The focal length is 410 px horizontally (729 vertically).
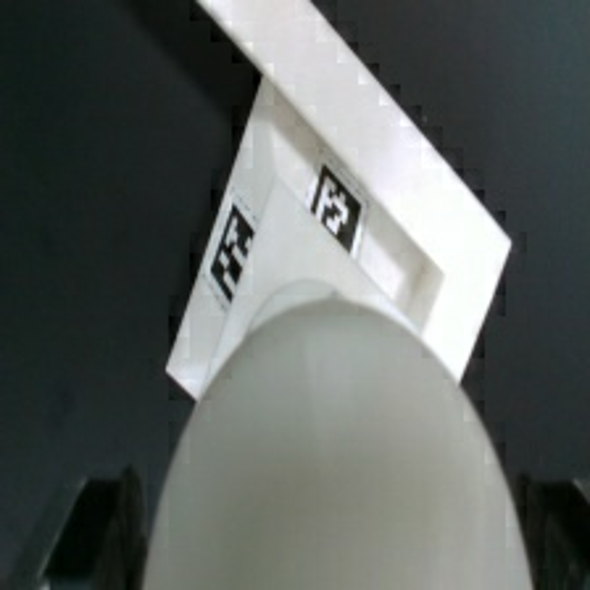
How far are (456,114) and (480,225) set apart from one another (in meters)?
0.038

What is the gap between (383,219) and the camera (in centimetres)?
18.5

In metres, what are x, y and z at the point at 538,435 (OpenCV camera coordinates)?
(0.123, 0.042, 0.214)

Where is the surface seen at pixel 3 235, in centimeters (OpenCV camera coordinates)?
(-13.4, -1.4, 18.9)

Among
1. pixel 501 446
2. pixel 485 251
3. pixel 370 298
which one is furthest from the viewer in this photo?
pixel 501 446

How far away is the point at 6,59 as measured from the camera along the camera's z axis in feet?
0.589

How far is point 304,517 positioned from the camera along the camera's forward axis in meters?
0.061

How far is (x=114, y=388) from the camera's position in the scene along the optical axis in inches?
7.84

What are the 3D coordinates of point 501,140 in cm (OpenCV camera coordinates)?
(9.5, -3.9, 19.6)

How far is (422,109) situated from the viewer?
0.192 meters

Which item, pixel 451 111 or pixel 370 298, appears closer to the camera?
pixel 370 298

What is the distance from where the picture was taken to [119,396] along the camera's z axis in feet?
0.655

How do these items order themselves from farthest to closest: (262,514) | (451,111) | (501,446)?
1. (501,446)
2. (451,111)
3. (262,514)

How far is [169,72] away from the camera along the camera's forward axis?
0.184 meters

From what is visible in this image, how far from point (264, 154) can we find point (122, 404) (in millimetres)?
98

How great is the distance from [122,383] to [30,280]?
0.048 metres

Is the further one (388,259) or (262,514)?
(388,259)

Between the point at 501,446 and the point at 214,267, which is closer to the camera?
the point at 214,267

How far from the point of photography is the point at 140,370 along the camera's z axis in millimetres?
199

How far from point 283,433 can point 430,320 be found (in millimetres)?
124

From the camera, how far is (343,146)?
162 mm

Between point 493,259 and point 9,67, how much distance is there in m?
0.212
